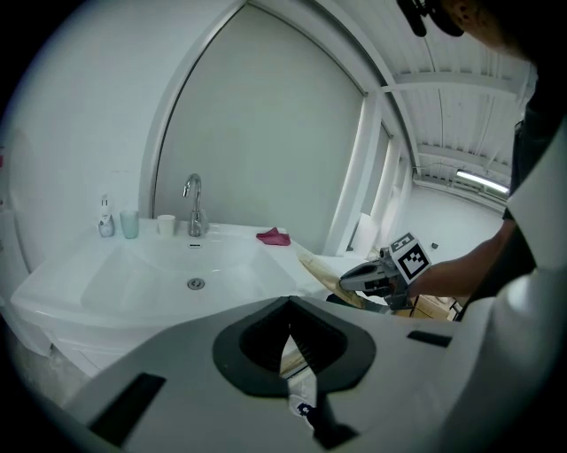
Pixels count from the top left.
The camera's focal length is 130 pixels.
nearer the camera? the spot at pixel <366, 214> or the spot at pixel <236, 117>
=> That's the spot at pixel <236, 117>.
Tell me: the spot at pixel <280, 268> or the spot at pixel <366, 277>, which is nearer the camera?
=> The nearer one is the spot at pixel <366, 277>.
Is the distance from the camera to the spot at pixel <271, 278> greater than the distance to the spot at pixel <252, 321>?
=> Yes.
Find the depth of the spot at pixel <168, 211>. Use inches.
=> It's 22.8 in away.
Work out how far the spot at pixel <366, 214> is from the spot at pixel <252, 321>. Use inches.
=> I'd say 91.4 in.
